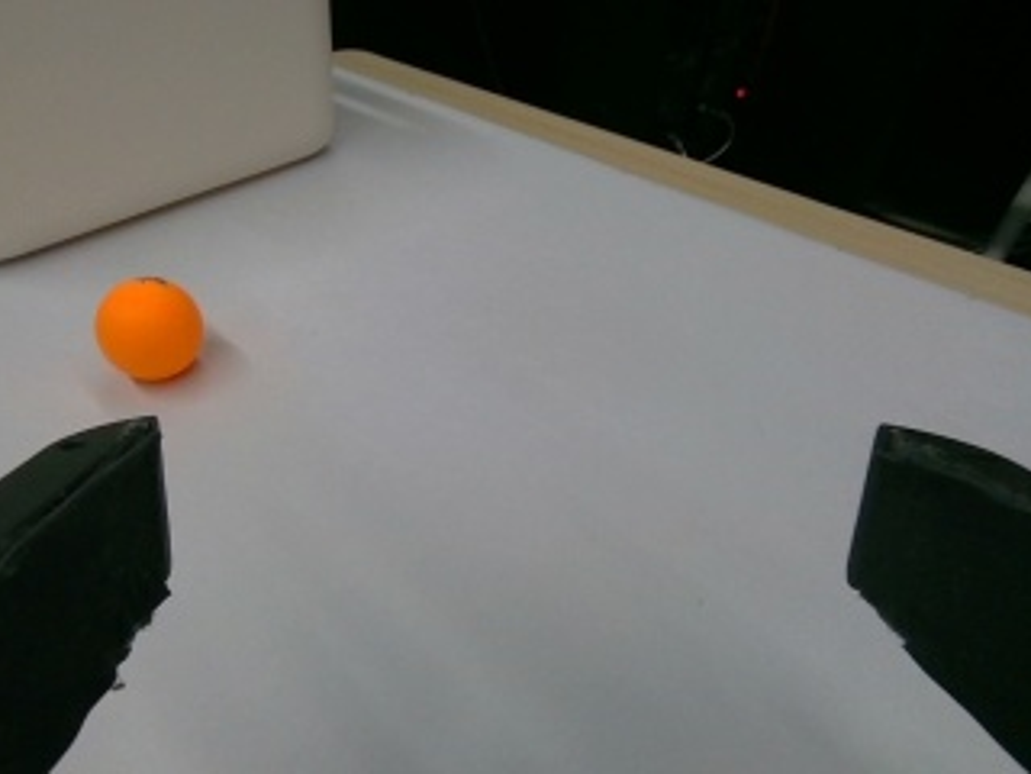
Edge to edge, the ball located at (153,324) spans 3.9 centimetres.
